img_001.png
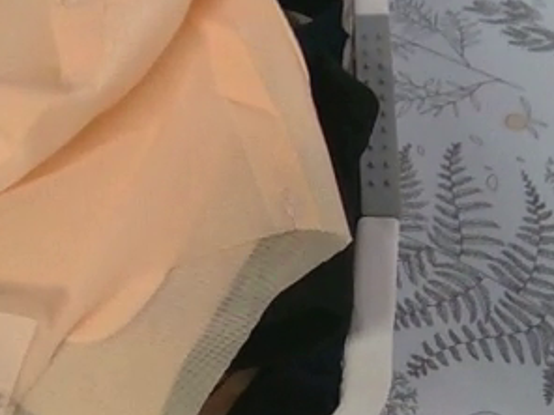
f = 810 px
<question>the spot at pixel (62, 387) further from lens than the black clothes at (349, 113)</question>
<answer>no</answer>
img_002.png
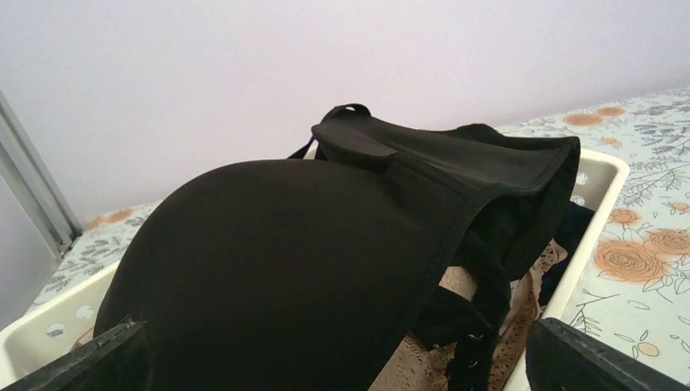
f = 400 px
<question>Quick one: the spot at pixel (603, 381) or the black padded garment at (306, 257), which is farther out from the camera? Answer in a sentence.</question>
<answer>Of the black padded garment at (306, 257) and the spot at pixel (603, 381), the one with the larger depth is the black padded garment at (306, 257).</answer>
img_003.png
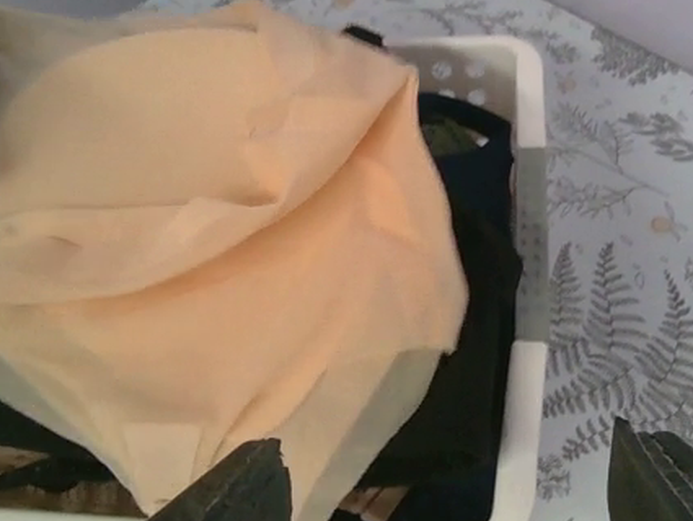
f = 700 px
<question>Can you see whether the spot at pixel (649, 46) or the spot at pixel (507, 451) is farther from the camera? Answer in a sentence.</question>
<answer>Of the spot at pixel (649, 46) and the spot at pixel (507, 451), the camera is farther from the spot at pixel (649, 46).</answer>
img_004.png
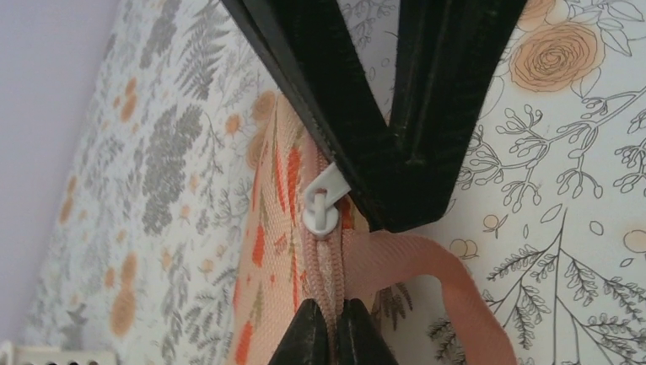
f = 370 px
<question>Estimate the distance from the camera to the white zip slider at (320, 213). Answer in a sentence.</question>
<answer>The range from the camera to the white zip slider at (320, 213) is 87 millimeters.</answer>
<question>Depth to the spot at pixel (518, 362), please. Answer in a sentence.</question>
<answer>The camera depth at the spot at pixel (518, 362) is 152 millimeters.</answer>
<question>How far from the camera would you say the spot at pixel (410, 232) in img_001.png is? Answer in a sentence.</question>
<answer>From where the picture was taken, the spot at pixel (410, 232) in img_001.png is about 317 millimeters away.</answer>
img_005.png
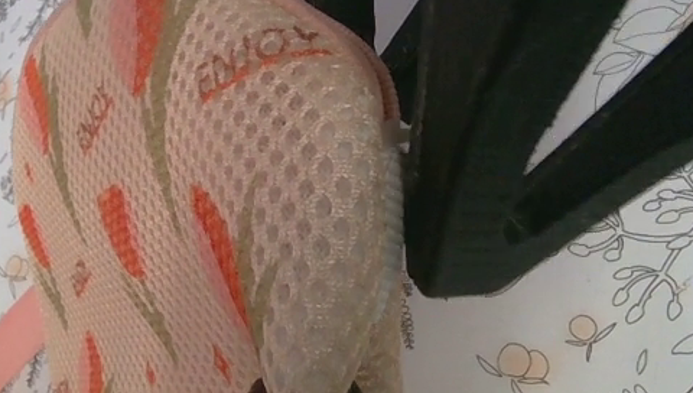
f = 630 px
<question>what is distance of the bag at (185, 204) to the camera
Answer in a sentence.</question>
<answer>From the viewpoint of this photo, the bag at (185, 204) is 103 millimeters away.</answer>
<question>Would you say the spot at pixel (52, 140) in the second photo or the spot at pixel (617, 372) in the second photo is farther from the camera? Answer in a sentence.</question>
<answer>Looking at the spot at pixel (52, 140) in the second photo and the spot at pixel (617, 372) in the second photo, the one further back is the spot at pixel (52, 140) in the second photo.</answer>
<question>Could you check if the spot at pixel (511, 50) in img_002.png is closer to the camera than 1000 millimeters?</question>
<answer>yes</answer>
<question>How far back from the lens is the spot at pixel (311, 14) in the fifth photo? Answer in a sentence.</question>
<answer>The distance from the camera to the spot at pixel (311, 14) in the fifth photo is 93 millimeters.</answer>
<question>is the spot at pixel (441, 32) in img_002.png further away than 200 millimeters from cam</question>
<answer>yes</answer>
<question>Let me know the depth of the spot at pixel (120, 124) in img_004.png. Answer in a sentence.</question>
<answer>The image puts the spot at pixel (120, 124) in img_004.png at a depth of 501 millimeters.</answer>
